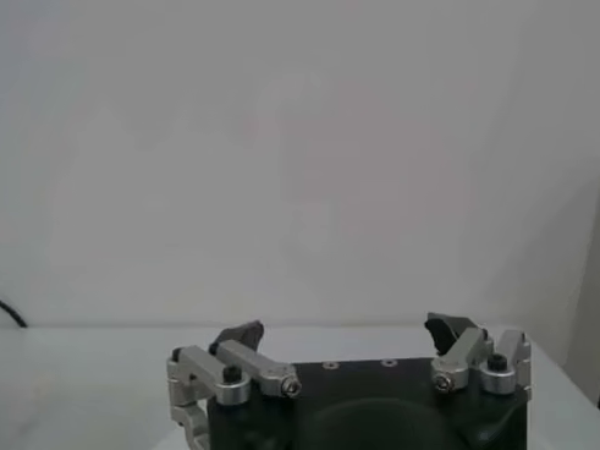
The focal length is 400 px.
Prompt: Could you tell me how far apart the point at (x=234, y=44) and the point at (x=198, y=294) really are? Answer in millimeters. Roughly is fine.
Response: 333 mm

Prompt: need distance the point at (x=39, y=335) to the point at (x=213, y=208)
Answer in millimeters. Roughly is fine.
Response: 317 mm

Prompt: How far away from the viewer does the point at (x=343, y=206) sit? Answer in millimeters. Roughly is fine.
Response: 525 mm

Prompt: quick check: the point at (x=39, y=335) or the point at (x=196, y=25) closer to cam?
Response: the point at (x=196, y=25)

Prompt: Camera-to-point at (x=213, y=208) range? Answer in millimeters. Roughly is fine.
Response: 546 mm

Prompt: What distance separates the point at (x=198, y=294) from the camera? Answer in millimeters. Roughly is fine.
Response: 580 mm

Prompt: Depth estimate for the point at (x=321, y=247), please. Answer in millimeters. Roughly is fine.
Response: 542 mm

